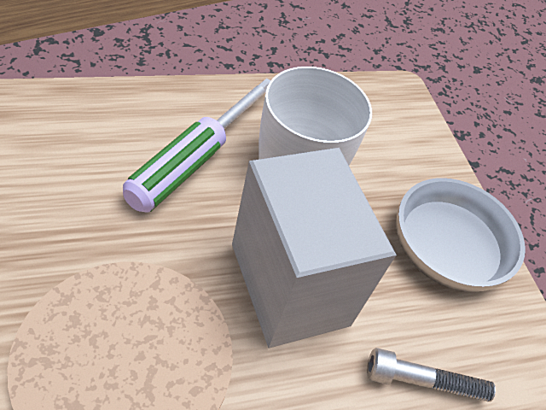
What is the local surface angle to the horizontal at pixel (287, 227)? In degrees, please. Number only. 0
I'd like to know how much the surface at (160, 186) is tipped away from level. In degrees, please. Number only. 53
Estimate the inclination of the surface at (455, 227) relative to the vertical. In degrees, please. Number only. 90
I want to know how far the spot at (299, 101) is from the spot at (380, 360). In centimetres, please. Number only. 16
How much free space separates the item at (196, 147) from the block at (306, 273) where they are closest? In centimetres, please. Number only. 4
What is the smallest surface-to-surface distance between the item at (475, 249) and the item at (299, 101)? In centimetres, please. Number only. 4
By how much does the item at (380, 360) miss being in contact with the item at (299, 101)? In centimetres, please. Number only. 10
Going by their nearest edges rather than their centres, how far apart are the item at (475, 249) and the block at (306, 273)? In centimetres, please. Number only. 4
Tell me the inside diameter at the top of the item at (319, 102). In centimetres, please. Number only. 6
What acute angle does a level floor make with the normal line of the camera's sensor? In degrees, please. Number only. 51
